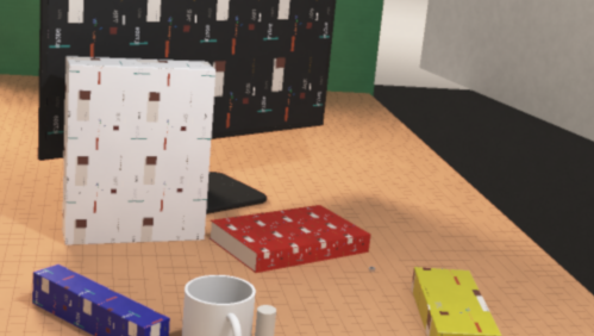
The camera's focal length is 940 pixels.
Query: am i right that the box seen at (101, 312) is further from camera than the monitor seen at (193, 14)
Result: nope
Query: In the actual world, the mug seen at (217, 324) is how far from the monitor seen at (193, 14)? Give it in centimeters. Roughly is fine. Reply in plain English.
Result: About 64 cm, straight-line.
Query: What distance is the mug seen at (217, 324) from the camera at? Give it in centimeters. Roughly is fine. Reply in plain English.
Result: 110 cm.
